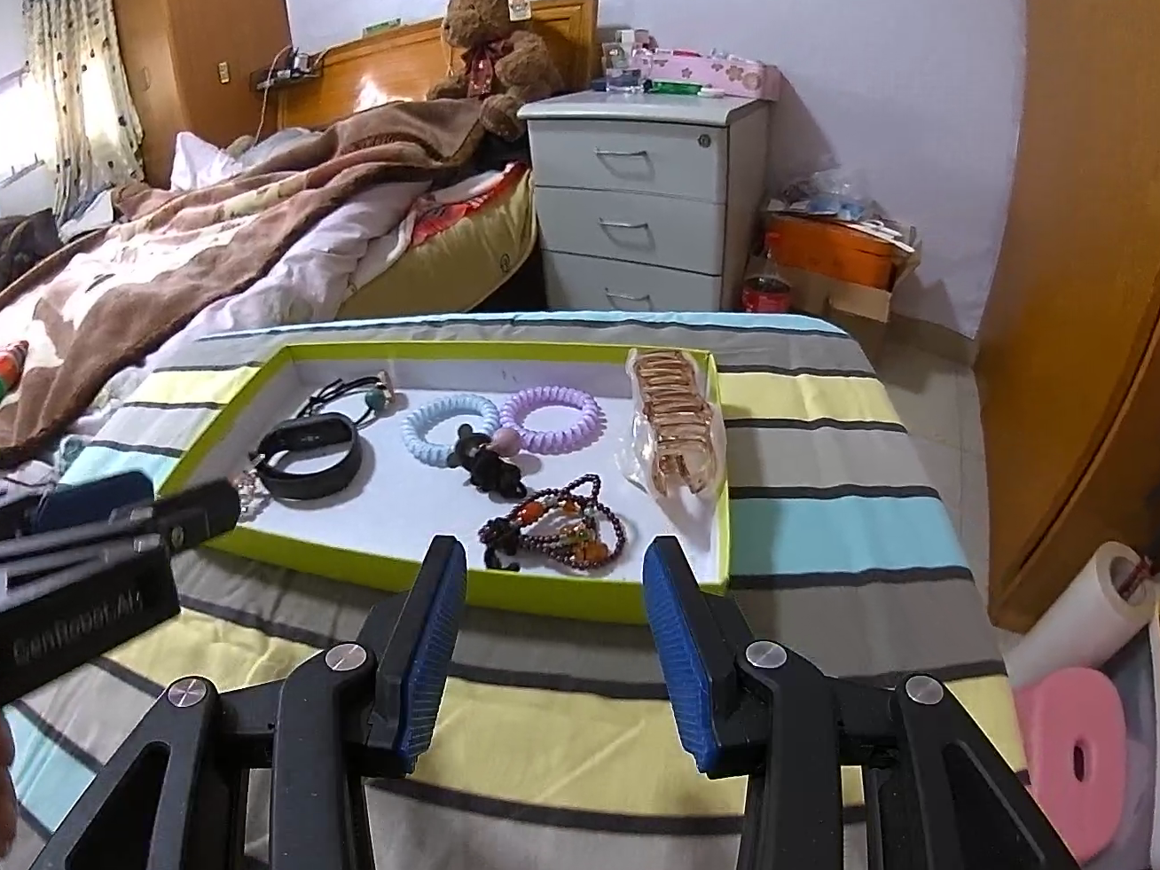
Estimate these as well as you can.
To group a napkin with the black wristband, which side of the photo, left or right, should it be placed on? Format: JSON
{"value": "left"}
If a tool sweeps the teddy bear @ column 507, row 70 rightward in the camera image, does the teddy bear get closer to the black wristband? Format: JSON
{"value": "no"}
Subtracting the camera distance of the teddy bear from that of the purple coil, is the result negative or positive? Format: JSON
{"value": "negative"}
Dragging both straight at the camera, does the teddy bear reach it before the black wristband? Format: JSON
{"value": "no"}
